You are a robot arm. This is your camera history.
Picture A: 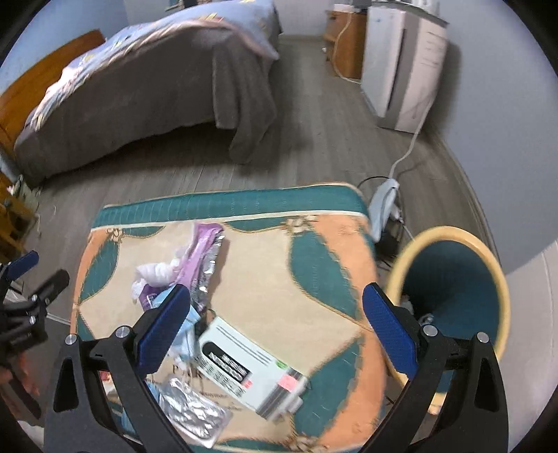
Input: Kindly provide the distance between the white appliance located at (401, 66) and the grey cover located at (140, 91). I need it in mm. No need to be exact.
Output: 952mm
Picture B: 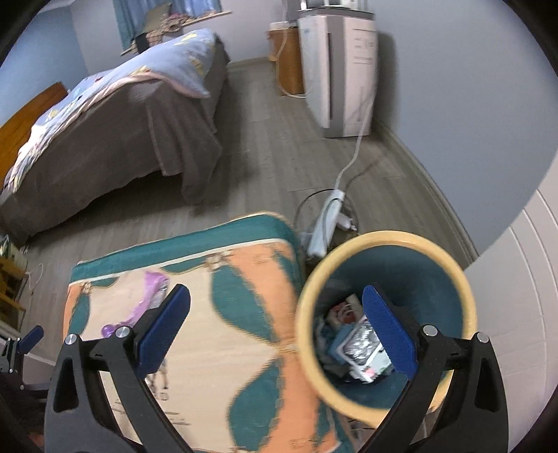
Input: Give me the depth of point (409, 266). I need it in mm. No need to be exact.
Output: 296mm
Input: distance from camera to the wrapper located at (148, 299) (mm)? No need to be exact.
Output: 276mm
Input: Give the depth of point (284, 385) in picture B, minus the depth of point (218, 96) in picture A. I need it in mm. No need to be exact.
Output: -304mm
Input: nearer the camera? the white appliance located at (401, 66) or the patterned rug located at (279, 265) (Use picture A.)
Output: The patterned rug
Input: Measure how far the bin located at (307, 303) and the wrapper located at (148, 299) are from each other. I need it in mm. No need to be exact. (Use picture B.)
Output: 237mm
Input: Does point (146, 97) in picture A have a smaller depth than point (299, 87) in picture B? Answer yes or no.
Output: Yes
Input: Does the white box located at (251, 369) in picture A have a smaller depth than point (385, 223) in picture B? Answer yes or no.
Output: Yes
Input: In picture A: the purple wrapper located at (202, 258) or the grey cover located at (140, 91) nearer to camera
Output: The purple wrapper
